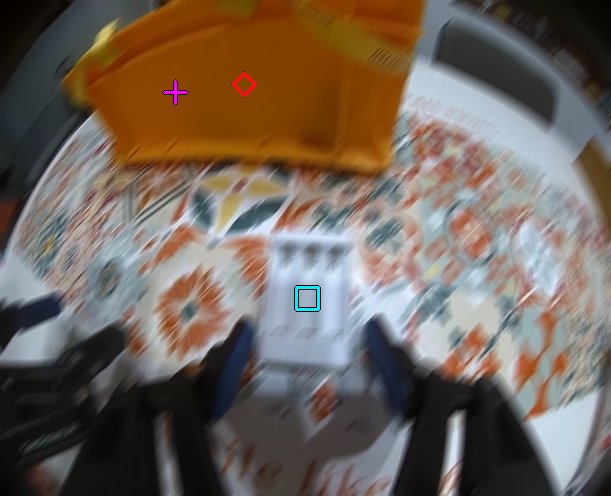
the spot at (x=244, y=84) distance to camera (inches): 4.5
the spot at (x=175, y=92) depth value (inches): 4.6
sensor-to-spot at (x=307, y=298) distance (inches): 5.1
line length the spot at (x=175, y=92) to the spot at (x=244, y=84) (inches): 2.3
